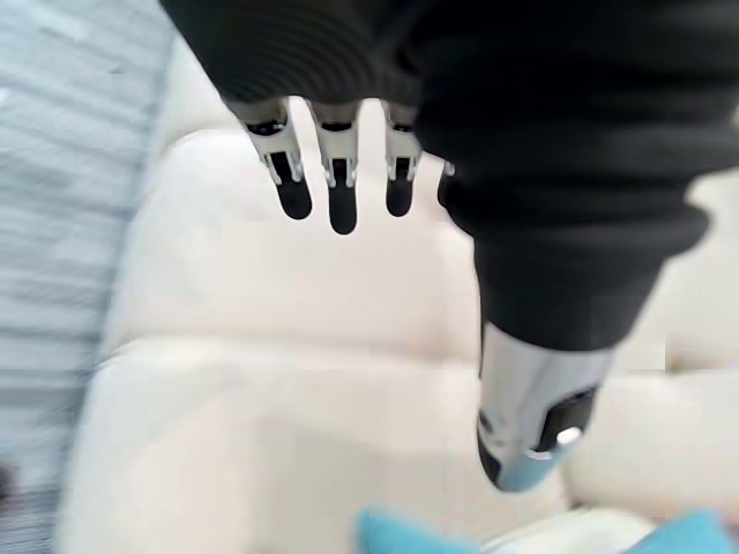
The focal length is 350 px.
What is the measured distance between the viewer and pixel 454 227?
0.429 m

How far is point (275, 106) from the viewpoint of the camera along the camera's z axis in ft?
0.340

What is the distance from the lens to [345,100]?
0.076 meters

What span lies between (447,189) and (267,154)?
0.090 metres

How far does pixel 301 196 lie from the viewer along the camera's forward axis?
155 millimetres

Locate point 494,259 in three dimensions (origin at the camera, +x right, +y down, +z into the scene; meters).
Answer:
(0.021, -0.005, 0.064)

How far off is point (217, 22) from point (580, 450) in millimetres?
672

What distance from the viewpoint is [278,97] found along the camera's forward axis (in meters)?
0.078

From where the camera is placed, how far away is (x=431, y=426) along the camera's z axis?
337mm

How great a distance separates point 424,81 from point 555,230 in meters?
0.034

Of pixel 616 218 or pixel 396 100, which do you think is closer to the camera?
pixel 616 218

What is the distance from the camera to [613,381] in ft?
1.830

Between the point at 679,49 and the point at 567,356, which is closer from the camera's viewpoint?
the point at 679,49

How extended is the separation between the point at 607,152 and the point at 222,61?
7.0 cm

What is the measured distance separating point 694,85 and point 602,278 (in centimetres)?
2.8

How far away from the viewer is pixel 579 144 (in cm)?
5.1

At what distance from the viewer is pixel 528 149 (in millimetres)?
54

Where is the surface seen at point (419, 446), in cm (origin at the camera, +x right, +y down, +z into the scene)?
(3.9, 14.7, 32.3)

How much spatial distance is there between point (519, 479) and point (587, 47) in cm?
9.6

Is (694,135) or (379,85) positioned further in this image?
(379,85)

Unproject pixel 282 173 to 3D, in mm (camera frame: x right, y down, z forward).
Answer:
(-39, -46, 141)
